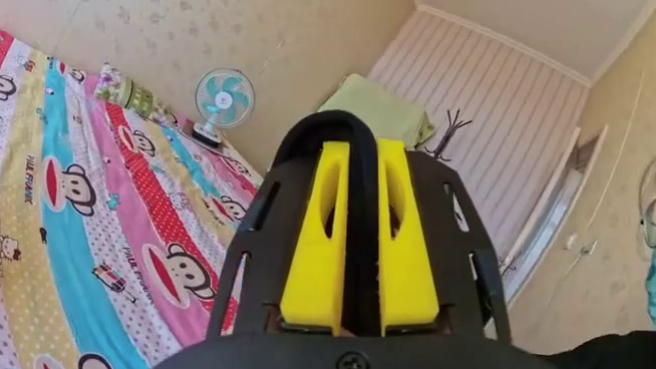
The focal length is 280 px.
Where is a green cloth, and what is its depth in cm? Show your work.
Location: (390, 117)
Opposite edges: (337, 91), (429, 135)
Size in pixels = √((429 − 337)² + (135 − 91)²) = 102 px
Physical size ≈ 95.0 cm
Depth = focal length × physical size ÷ size in pixels = 280 × 95.0 ÷ 102 = 260.8 cm
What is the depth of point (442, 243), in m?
0.078
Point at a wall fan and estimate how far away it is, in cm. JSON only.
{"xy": [223, 97], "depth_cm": 147.4}
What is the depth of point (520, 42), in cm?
258.2
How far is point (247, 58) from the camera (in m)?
1.706
